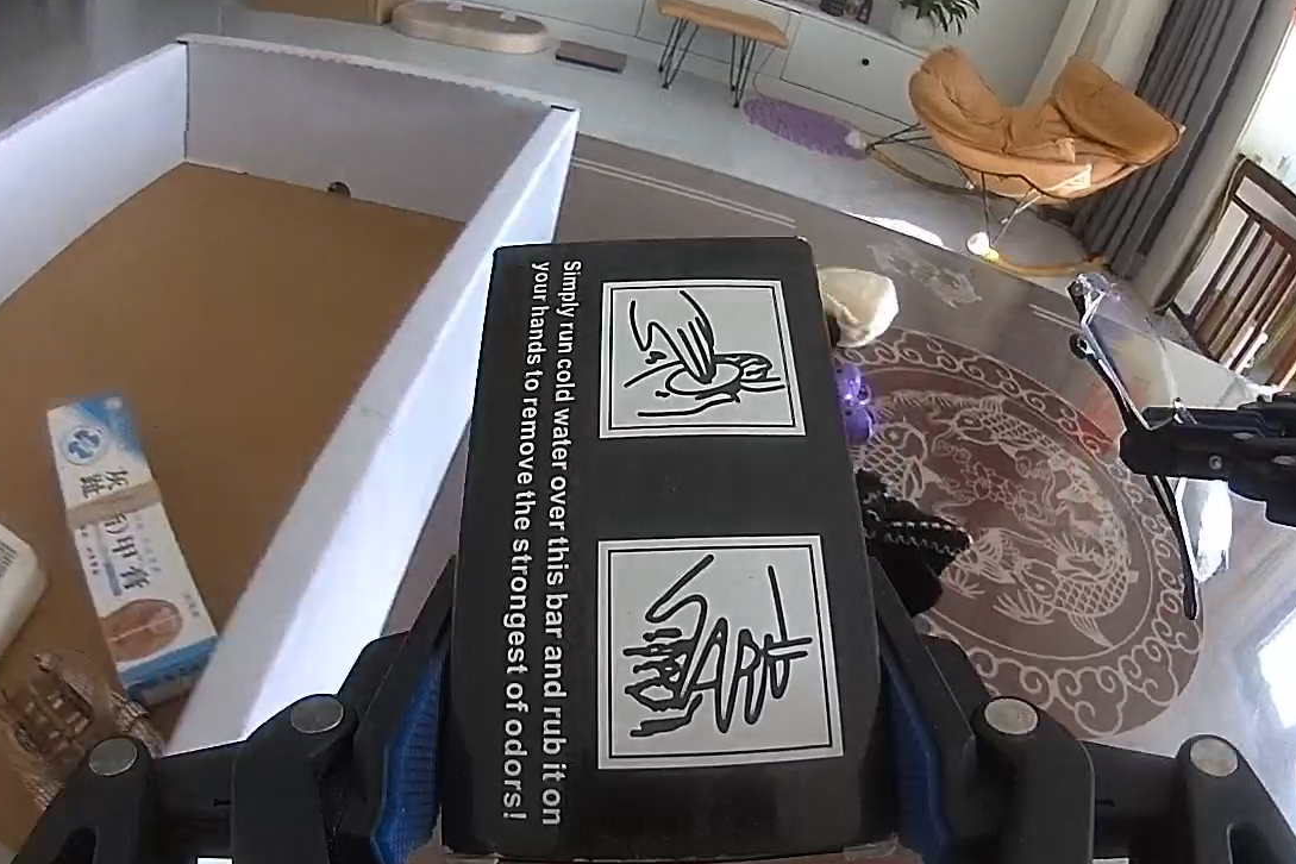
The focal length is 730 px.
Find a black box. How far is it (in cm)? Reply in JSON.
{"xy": [663, 512], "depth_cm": 9.7}
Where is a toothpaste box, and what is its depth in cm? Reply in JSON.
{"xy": [127, 537], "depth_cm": 21.4}
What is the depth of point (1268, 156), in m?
1.881
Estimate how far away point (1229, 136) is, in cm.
192.6
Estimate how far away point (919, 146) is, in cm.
235.9
